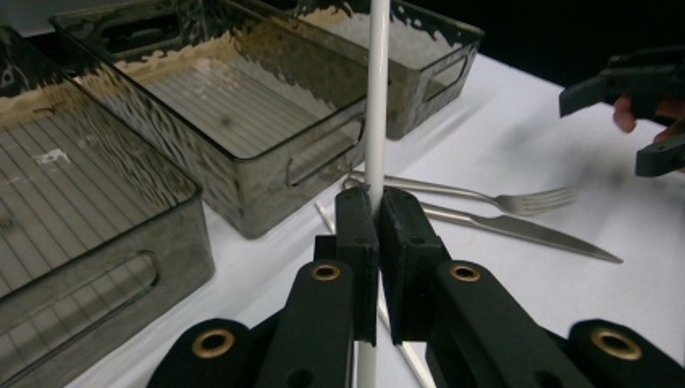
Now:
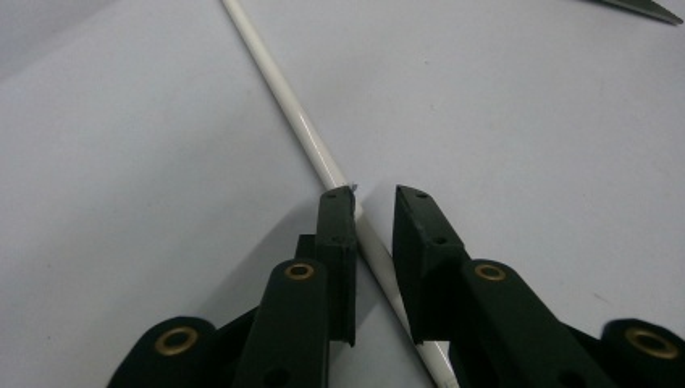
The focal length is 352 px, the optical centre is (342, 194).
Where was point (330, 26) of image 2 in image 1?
hidden
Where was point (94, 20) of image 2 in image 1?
[280, 273]
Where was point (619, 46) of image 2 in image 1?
[584, 277]
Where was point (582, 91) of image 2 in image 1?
[565, 310]
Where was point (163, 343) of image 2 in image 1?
on the gripper
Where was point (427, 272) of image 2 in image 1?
on the gripper
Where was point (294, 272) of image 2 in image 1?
on the gripper
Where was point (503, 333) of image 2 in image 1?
on the gripper
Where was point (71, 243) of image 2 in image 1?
out of view
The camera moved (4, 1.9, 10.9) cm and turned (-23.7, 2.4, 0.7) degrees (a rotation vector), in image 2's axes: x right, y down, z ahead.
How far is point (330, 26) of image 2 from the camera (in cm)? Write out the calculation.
In image 1: hidden, so can't triangulate
Depth by eye ≈ 14.5 cm
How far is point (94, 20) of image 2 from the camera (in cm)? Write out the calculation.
In image 1: (280, 273)
Lens distortion: small
With the camera's turn undone = (280, 273) rotated by (23.7, -2.4, -0.7) degrees = (265, 126)
Shift in x = 265 − 94 = 171 px
Pixels from centre = 265 − 342 = -77 px
Depth = (focal length × move right − pixels from centre × move ahead) ÷ shift = (352 × 4 − (-77) × 10.9) ÷ 171 = (1408 − (-839.3)) ÷ 171 = 2247.3 ÷ 171 = 13.1 cm
